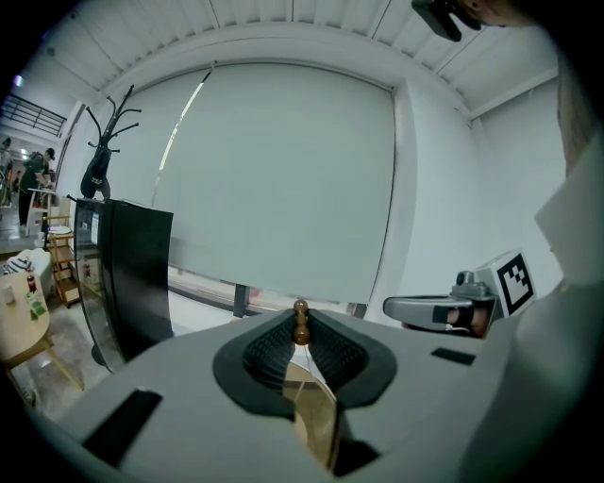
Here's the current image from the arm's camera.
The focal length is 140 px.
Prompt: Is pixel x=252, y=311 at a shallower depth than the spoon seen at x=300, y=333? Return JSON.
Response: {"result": false}

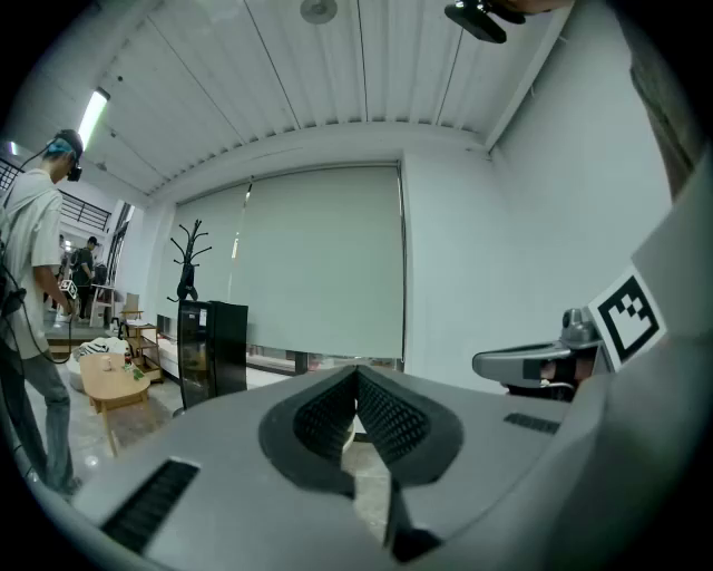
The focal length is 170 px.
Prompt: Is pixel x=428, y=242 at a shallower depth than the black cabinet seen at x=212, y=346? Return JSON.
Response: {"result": false}

